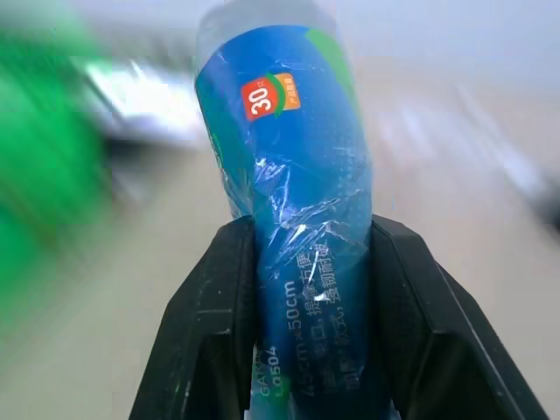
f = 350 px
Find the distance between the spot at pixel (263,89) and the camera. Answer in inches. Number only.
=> 3.4
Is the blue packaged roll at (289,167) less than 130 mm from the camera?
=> Yes.
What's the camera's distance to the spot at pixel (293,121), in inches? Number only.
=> 3.2
